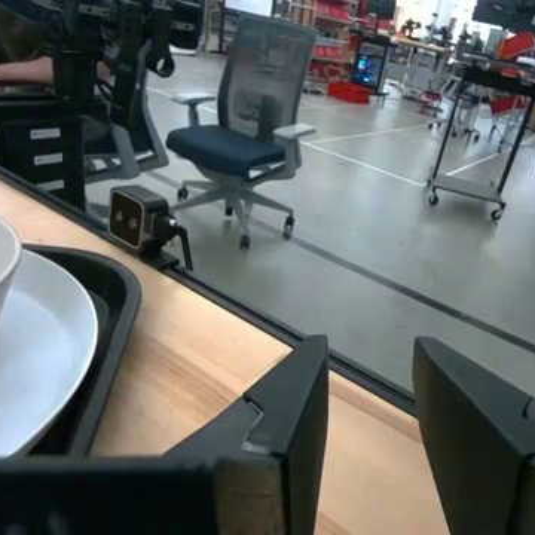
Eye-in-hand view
- Looking at this frame, should the TCP go left to align with the tray near [110, 283]?
- yep
- Range to the tray near [110, 283]?
- 35.2 centimeters
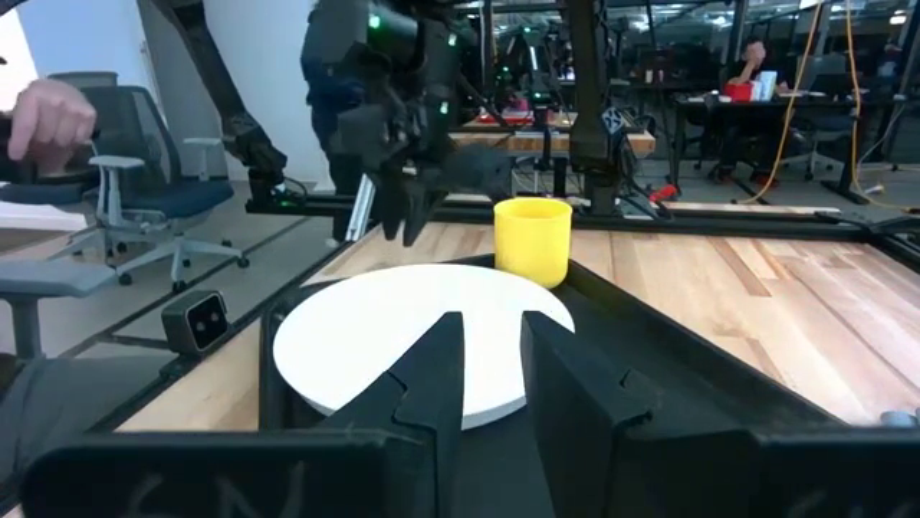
- Looking at this frame, should the TCP go left to align with the yellow mug?
- nope
- Range to the tray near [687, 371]?
- 38.0 centimeters
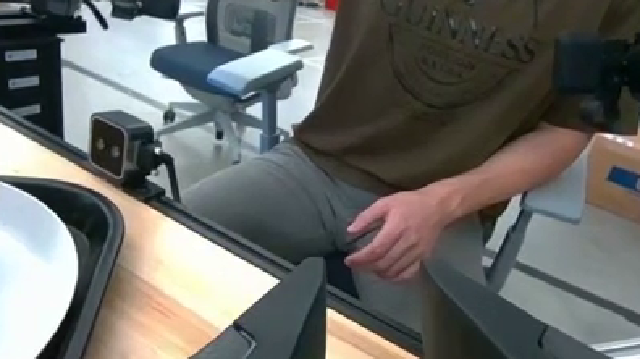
- Looking at this frame, should the TCP go left to align with the tray near [86, 211]?
- yep
- Range to the tray near [86, 211]?
- 36.2 centimeters
